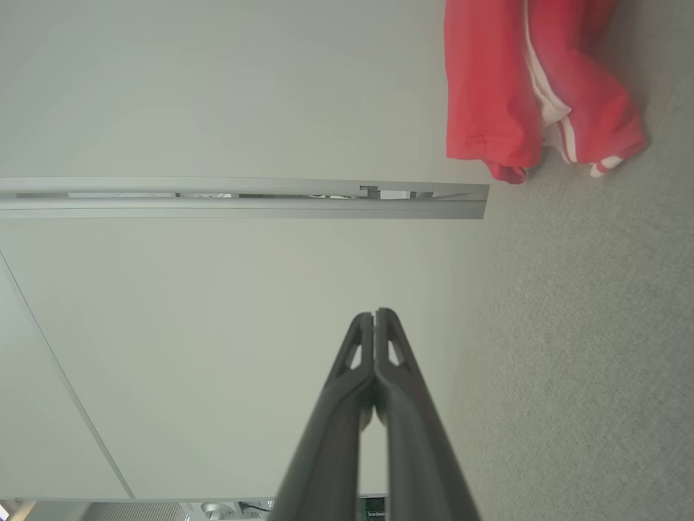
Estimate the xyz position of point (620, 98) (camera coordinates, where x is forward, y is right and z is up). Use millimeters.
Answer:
(154, 127, 75)

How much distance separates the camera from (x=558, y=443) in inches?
8.83

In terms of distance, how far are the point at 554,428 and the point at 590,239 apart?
5.19 inches

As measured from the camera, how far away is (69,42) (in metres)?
0.474

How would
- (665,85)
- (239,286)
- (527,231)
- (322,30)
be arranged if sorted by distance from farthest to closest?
1. (239,286)
2. (322,30)
3. (527,231)
4. (665,85)

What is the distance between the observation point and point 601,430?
0.603 feet

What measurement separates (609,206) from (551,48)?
86 millimetres

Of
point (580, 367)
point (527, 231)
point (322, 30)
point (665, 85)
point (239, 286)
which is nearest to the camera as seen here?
point (665, 85)

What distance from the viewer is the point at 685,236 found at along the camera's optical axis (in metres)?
0.135

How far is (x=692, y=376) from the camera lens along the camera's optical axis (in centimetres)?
13.2

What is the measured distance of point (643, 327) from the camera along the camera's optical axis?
157mm

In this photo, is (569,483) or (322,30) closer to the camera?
(569,483)

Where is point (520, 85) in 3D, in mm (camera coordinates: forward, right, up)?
(187, 95, 96)

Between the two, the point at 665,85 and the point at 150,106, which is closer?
the point at 665,85

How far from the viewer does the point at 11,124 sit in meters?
0.525

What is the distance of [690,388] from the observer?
0.132 m

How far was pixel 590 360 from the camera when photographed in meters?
0.193

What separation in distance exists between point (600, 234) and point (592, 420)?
10.6 cm

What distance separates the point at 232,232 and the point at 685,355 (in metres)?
0.559

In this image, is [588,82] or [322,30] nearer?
[588,82]

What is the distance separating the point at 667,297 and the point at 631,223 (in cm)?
4.0

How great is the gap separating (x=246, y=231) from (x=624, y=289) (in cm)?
51.3

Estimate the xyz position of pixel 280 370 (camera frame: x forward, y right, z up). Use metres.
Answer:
(0.702, -0.127, -0.213)
